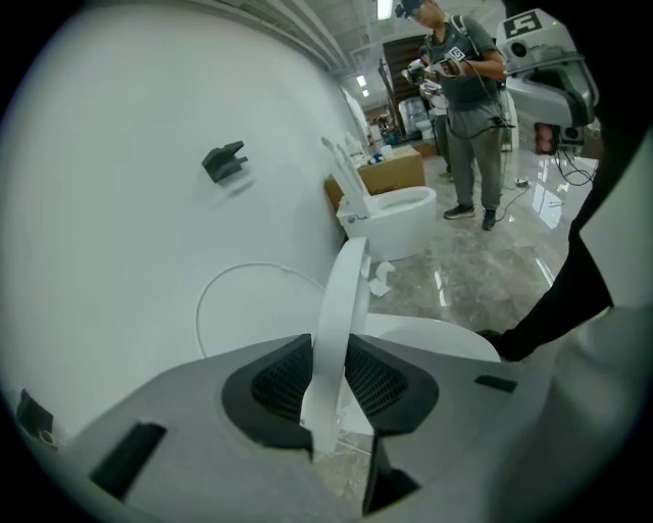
1. pixel (288, 313) vs pixel (206, 232), which is further away
(A) pixel (206, 232)
(B) pixel (288, 313)
A
2. pixel (241, 235) vs pixel (385, 128), which is further away
(A) pixel (385, 128)
(B) pixel (241, 235)
A
3. What's the z-distance of pixel (394, 274) from the camera?
(A) 63 centimetres
(B) 186 centimetres
(C) 108 centimetres
(D) 320 centimetres
C
4. Could you estimate how far pixel (372, 273) is from the camera?
(A) 118 centimetres
(B) 55 centimetres
(C) 252 centimetres
A
5. Estimate the distance between the camera and pixel (414, 179).
(A) 70 centimetres
(B) 151 centimetres
(C) 103 centimetres
C
6. Any idea how far pixel (372, 273) is from pixel (394, 274)?
(A) 10 centimetres
(B) 17 centimetres
B
7. Checking: how far is pixel (288, 313) from pixel (206, 232)?
(A) 87 centimetres
(B) 42 centimetres
B
